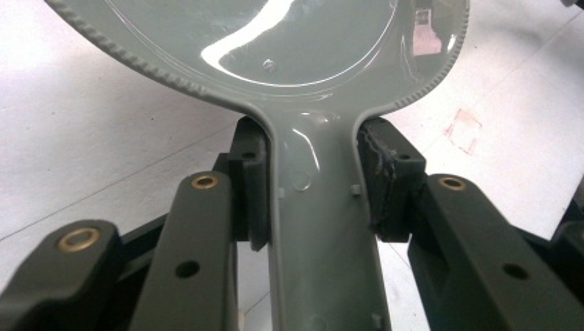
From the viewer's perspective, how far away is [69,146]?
0.16 m

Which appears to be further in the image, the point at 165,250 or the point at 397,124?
the point at 397,124

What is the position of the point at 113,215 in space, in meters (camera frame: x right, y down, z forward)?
(-0.089, 0.025, 0.148)

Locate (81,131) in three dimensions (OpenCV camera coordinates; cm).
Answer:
(-11.5, -1.9, 16.3)

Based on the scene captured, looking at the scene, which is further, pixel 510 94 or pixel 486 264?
pixel 510 94

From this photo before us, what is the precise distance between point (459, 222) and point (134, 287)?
0.07 meters

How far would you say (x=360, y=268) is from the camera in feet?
0.27

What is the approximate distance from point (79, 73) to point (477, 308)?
8.63 inches

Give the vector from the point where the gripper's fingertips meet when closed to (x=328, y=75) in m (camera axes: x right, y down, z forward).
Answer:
(0.010, -0.033, 0.017)

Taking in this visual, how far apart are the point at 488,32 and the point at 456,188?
36.2 centimetres

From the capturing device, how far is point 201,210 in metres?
0.07

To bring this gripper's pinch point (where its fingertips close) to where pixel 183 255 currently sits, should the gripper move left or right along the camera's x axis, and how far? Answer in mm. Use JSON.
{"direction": "left", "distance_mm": 25}

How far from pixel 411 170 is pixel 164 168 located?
0.13 m

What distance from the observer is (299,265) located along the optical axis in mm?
82

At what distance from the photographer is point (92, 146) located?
0.16m

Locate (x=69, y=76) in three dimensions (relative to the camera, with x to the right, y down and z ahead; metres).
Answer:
(-0.132, -0.053, 0.175)

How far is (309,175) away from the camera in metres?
0.09

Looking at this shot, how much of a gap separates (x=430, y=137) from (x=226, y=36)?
18.4 centimetres

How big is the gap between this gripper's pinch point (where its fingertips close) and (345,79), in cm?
4.1

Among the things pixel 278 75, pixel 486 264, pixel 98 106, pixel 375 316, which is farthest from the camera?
pixel 98 106

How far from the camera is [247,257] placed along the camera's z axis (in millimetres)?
156

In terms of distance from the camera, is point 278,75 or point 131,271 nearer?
point 131,271

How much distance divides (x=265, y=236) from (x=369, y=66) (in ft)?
0.29

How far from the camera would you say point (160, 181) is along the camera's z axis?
16.3cm

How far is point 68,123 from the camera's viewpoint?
6.40 inches

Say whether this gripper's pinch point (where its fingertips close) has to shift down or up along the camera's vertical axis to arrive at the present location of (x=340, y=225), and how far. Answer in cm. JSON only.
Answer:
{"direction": "down", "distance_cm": 2.2}

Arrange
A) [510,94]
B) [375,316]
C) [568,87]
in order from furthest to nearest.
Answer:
[568,87]
[510,94]
[375,316]
